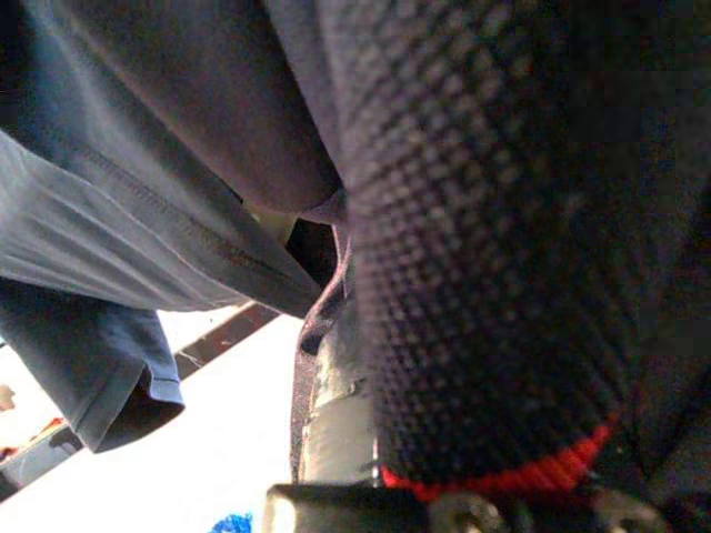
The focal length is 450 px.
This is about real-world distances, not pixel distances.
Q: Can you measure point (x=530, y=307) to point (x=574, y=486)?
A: approximately 3.3 cm
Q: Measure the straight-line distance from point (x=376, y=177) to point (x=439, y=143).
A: approximately 1.5 cm
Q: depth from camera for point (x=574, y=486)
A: approximately 7.4 cm
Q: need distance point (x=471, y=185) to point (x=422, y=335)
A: approximately 2.7 cm
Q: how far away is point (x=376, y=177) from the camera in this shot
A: approximately 7.7 cm
